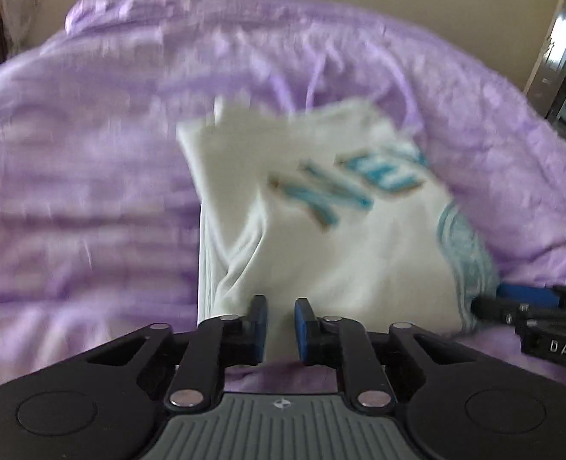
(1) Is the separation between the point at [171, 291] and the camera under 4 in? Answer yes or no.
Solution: No.
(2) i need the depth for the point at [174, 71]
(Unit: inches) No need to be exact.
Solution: 17 in.
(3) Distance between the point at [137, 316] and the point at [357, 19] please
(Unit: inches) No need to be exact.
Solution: 45 in.
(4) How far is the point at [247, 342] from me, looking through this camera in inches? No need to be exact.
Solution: 4 in.
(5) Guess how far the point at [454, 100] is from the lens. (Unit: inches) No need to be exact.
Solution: 22 in.
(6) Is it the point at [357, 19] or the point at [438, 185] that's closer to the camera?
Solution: The point at [438, 185].
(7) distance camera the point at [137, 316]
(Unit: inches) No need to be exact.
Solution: 7 in.
